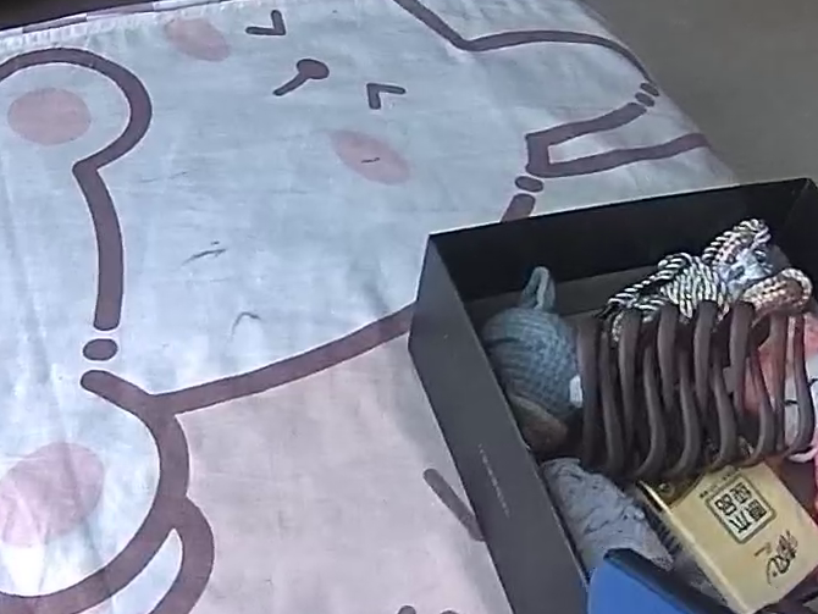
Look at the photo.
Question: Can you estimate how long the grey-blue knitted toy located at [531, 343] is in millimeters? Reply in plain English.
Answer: Estimated 53 mm.

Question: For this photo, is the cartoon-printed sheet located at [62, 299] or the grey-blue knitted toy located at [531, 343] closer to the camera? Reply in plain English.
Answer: The grey-blue knitted toy is closer.

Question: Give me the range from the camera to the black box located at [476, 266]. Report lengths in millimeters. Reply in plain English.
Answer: Approximately 356 mm.

